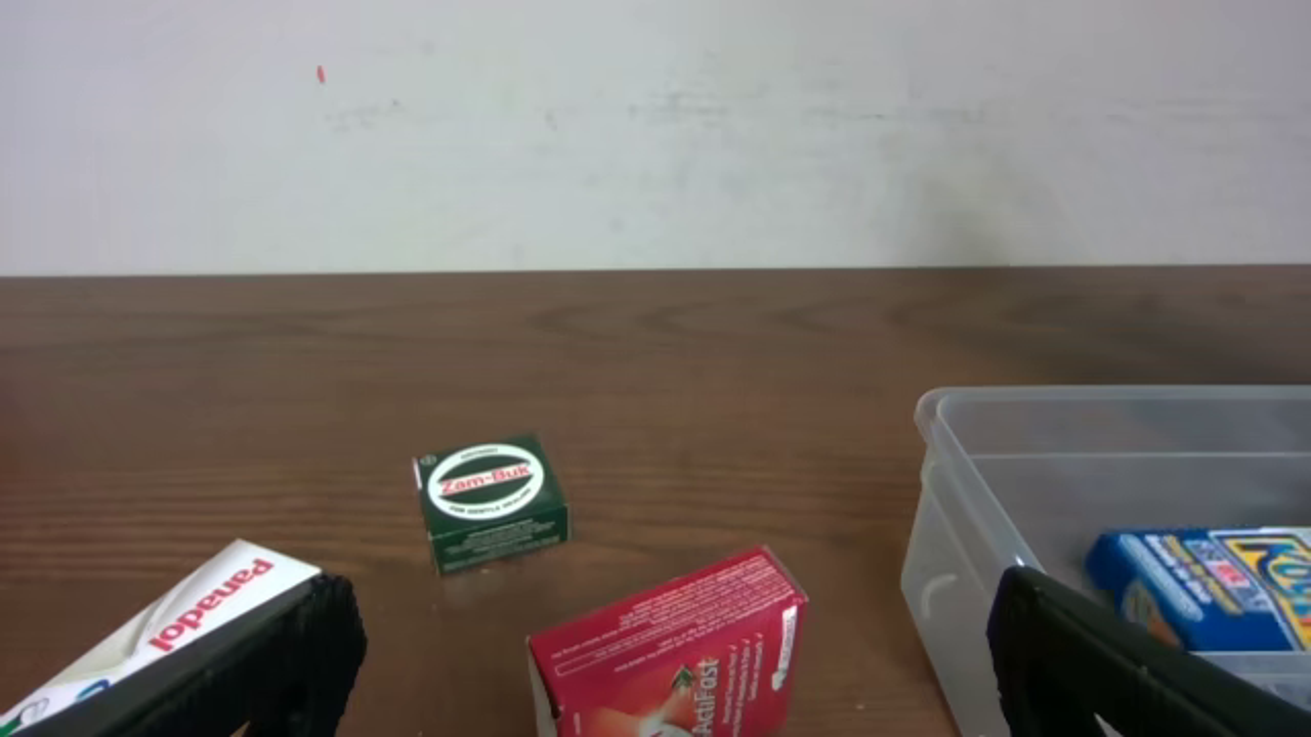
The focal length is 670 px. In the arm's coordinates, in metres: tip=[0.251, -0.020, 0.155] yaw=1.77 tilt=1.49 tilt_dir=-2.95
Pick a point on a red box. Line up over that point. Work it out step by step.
Red box: at (670, 664)
Where the gripper would land: below the picture
Offset right in the picture ~ 0.008 m
Offset up in the picture ~ 0.059 m
Picture right, in the arm's axes = (cos(yaw), sin(yaw)) = (cos(1.77), sin(1.77)) = (-0.198, 0.980)
Picture up, in the arm's axes = (-sin(yaw), cos(yaw)) = (-0.980, -0.198)
Move = offset right * picture right + offset up * picture up = 0.008 * (-0.198, 0.980) + 0.059 * (-0.980, -0.198) = (-0.059, -0.004) m
Goal = tip + move = (0.251, -0.020) + (-0.059, -0.004) = (0.192, -0.024) m
Distance to move = sqrt((-0.059)**2 + (-0.004)**2) = 0.059 m
Lined up already (within 0.02 m)? 0.059 >= 0.02, so no
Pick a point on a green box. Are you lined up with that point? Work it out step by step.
Green box: at (494, 504)
Where the gripper would land: below the picture
Offset right in the picture ~ -0.071 m
Offset up in the picture ~ 0.172 m
Picture right, in the arm's axes = (cos(yaw), sin(yaw)) = (cos(1.77), sin(1.77)) = (-0.198, 0.980)
Picture up, in the arm's axes = (-sin(yaw), cos(yaw)) = (-0.980, -0.198)
Move = offset right * picture right + offset up * picture up = -0.071 * (-0.198, 0.980) + 0.172 * (-0.980, -0.198) = (-0.155, -0.104) m
Goal = tip + move = (0.251, -0.020) + (-0.155, -0.104) = (0.096, -0.124) m
Distance to move = sqrt((-0.155)**2 + (-0.104)**2) = 0.187 m
Lined up (within 0.02 m)? 0.187 >= 0.02, so no
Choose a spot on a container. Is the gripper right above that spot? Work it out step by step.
Container: at (1058, 461)
Where the gripper would land: below the picture
Offset right in the picture ~ 0.178 m
Offset up in the picture ~ 0.163 m
Picture right, in the arm's axes = (cos(yaw), sin(yaw)) = (cos(1.77), sin(1.77)) = (-0.198, 0.980)
Picture up, in the arm's axes = (-sin(yaw), cos(yaw)) = (-0.980, -0.198)
Move = offset right * picture right + offset up * picture up = 0.178 * (-0.198, 0.980) + 0.163 * (-0.980, -0.198) = (-0.195, 0.142) m
Goal = tip + move = (0.251, -0.020) + (-0.195, 0.142) = (0.056, 0.122) m
Distance to move = sqrt((-0.195)**2 + 0.142**2) = 0.241 m
Lined up (within 0.02 m)? 0.241 >= 0.02, so no
